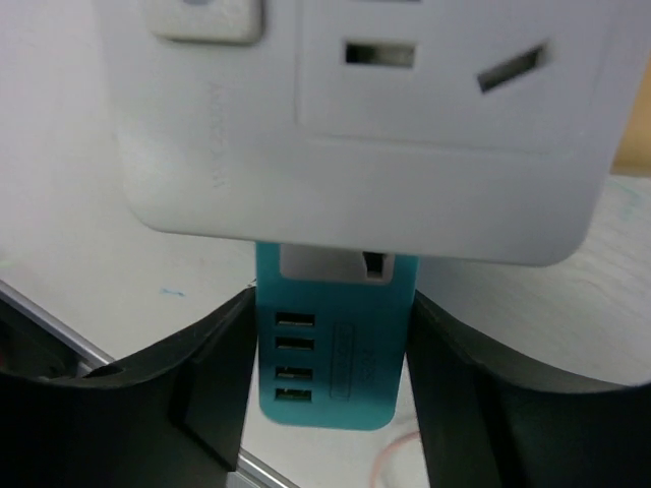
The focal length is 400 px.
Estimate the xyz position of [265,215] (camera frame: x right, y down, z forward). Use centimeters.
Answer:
(-1.2, -0.6, 7.3)

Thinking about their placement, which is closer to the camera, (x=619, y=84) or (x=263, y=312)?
(x=619, y=84)

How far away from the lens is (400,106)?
0.210 feet

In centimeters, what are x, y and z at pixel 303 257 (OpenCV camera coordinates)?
(-0.8, 0.2, 11.2)

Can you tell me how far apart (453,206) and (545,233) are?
0.68 inches

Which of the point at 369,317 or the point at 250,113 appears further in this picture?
the point at 369,317

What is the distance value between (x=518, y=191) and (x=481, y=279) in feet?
0.278

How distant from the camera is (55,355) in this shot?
0.851 feet

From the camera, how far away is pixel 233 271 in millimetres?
188

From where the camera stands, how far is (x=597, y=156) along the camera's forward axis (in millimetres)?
66

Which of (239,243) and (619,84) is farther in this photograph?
(239,243)

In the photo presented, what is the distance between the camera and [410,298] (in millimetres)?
117

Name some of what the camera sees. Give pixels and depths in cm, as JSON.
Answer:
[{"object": "teal plug", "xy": [336, 355], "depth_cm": 12.4}, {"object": "socket", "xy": [357, 111], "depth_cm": 6.5}]

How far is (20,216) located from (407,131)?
0.829ft

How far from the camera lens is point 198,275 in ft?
0.646

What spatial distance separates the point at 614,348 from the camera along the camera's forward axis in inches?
5.50

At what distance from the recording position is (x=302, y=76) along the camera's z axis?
0.064m
